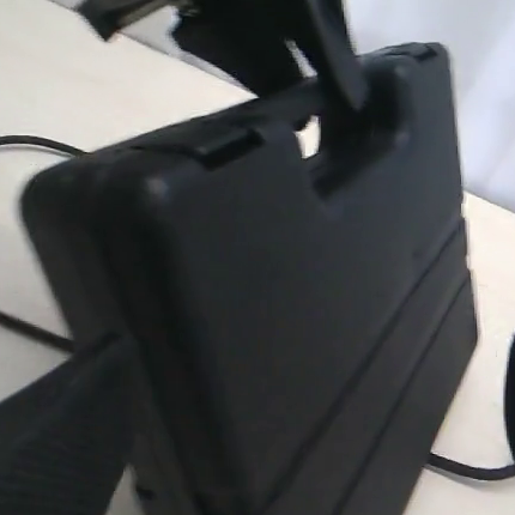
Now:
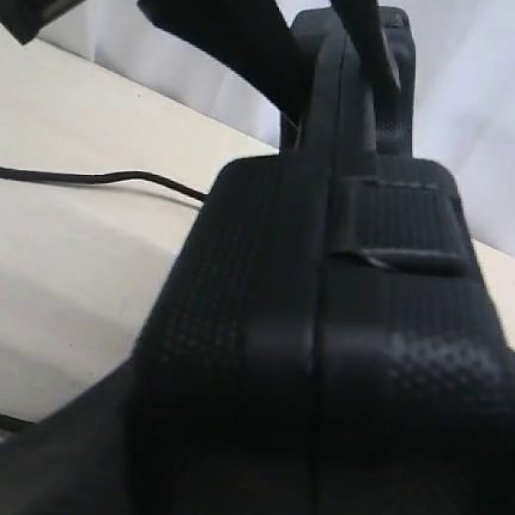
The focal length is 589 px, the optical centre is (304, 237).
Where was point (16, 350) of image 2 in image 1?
hidden
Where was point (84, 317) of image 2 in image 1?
hidden
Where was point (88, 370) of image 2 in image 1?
hidden
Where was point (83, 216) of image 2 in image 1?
hidden
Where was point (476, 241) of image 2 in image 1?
out of view
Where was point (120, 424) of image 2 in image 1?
on the gripper
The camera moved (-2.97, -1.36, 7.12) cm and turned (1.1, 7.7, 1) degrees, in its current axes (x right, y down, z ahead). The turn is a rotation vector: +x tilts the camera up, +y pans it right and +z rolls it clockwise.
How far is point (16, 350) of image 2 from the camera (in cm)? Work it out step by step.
In image 1: hidden, so can't triangulate
Depth ≈ 30.5 cm
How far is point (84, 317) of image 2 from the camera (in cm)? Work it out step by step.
In image 1: hidden, so can't triangulate
Depth ≈ 33.9 cm
